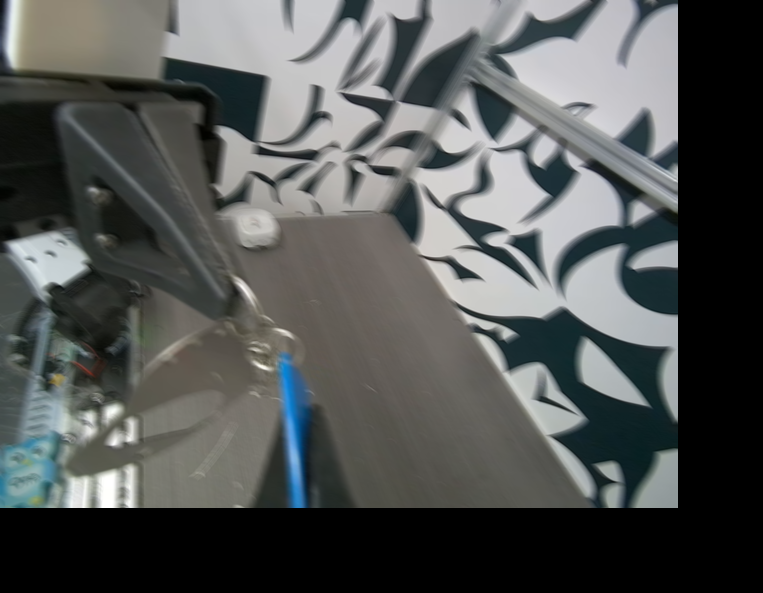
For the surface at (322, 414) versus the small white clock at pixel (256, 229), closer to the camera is the surface at (322, 414).
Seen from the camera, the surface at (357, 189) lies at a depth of 34.9 inches.
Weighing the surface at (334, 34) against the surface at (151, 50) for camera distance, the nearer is the surface at (151, 50).
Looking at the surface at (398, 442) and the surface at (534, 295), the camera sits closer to the surface at (398, 442).
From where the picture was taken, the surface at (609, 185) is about 21.9 inches away.
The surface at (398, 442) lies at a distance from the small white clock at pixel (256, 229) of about 18.6 inches.
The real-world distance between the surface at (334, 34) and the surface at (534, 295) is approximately 25.3 inches.
